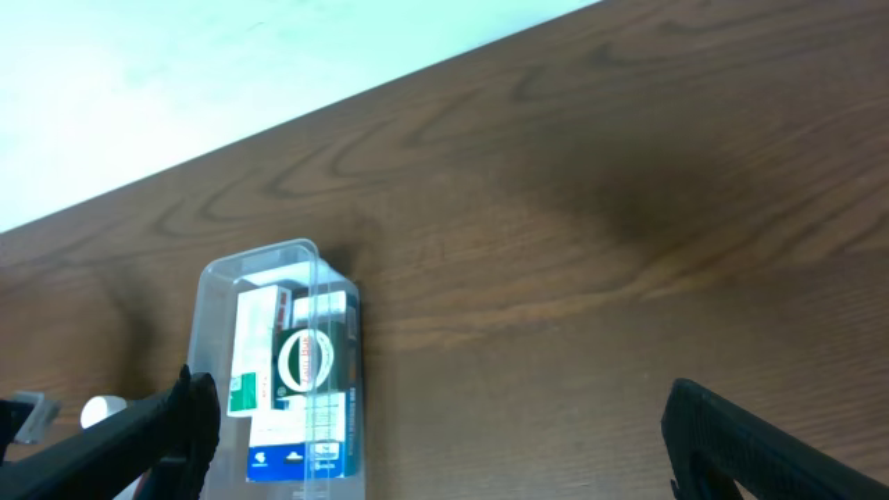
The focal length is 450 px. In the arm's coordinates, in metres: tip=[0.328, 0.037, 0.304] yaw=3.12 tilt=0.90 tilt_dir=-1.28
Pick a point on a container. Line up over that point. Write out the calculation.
Container: pixel (322, 470)
Going straight down, the gripper lands at: (580, 437)
Offset right in the picture ≈ -0.214 m
Offset up in the picture ≈ -0.028 m
Picture right, in the arm's axes = (cos(yaw), sin(yaw)) = (cos(3.12), sin(3.12)) = (-1.000, 0.022)
Picture up, in the arm's axes = (-sin(yaw), cos(yaw)) = (-0.022, -1.000)
Move = offset right · picture right + offset up · picture up = -0.214 · (-1.000, 0.022) + (-0.028) · (-0.022, -1.000) = (0.215, 0.023) m
Target = tip + move = (0.328, 0.037) + (0.215, 0.023) = (0.543, 0.060) m
Length of the move = √(0.215² + 0.023²) = 0.216 m
Lined up before moving (within 0.02 m)? 0.216 ≥ 0.02, so no
